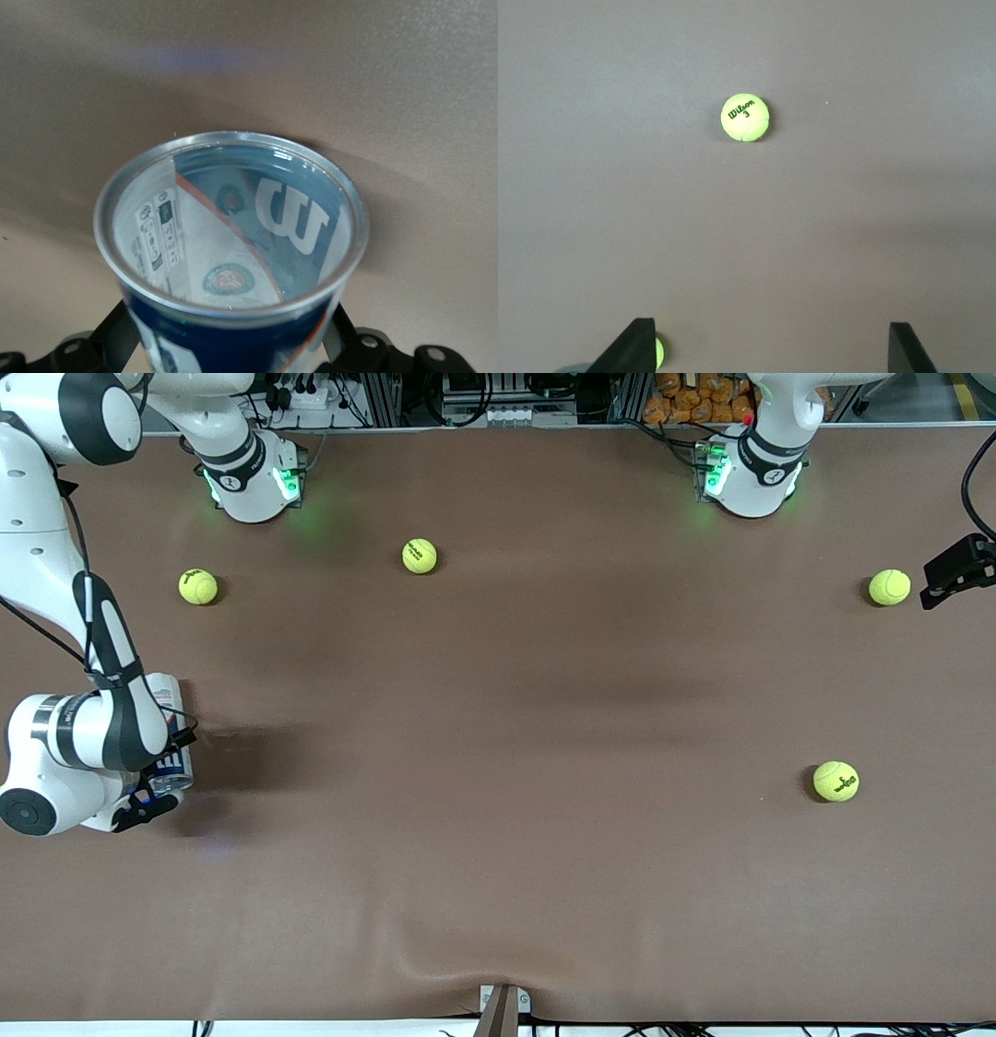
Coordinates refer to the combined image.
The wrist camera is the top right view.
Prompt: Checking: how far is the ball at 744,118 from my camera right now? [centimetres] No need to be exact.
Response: 55

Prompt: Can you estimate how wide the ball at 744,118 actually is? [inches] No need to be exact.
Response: 3

